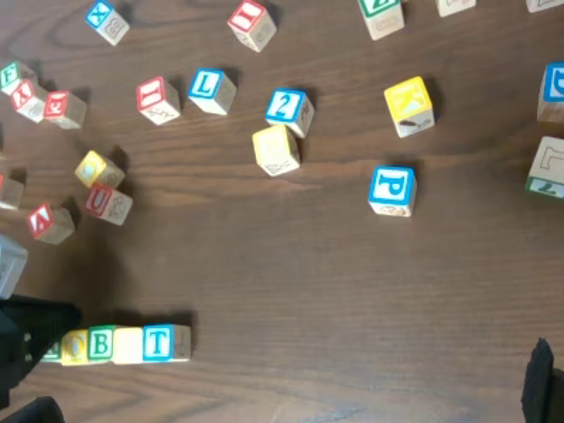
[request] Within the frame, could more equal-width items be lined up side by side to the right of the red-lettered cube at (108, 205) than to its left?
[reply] yes
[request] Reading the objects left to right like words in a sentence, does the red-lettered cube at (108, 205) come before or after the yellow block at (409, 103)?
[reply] before
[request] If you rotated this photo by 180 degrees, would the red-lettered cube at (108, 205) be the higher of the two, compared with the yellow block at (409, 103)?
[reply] yes
